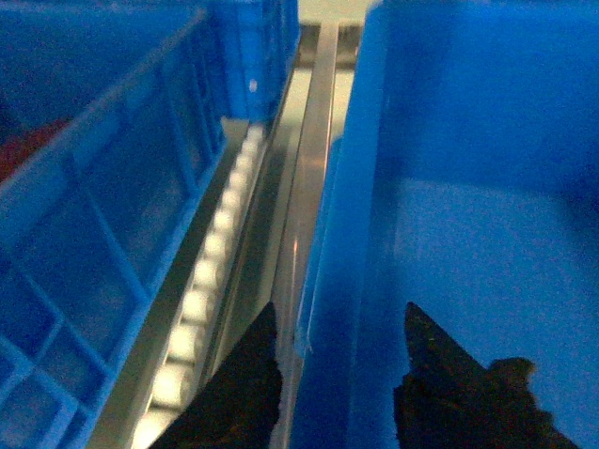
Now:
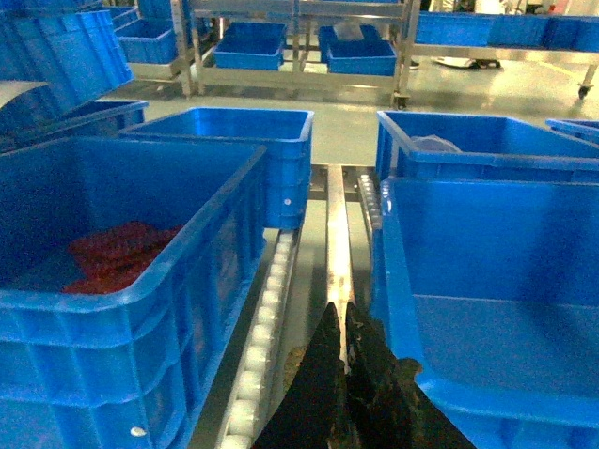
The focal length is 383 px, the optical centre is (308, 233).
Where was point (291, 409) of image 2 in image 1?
on the gripper
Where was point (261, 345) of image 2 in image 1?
[205, 288]
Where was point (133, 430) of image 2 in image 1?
out of view
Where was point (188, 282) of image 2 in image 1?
[28, 266]
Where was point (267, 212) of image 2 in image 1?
[228, 99]
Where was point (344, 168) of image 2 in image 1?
[341, 27]
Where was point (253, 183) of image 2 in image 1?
[186, 70]
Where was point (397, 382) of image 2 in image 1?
on the gripper
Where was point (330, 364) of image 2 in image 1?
on the gripper
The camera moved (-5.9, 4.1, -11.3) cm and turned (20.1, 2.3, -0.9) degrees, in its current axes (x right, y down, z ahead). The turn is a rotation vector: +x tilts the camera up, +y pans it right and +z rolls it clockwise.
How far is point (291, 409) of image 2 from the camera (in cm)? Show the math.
In image 1: it moves with the camera, so can't triangulate
Estimated depth ≈ 6.9 cm
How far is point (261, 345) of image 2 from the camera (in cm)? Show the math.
In image 1: (205, 288)
Lens distortion: small
Without the rotation = (205, 288) rotated by (-20.1, -2.3, 0.9) degrees = (172, 439)
Disparity in y = 439 - 345 = 94 px
Pixels from centre = 439 - 233 = 206 px
Depth = (focal length · move down - pixels from centre · move ahead) / disparity = (383 · 4.1 - 206 · (-11.3)) / 94 = (1570.3 - (-2327.8)) / 94 = 3898.1 / 94 = 41.5 cm
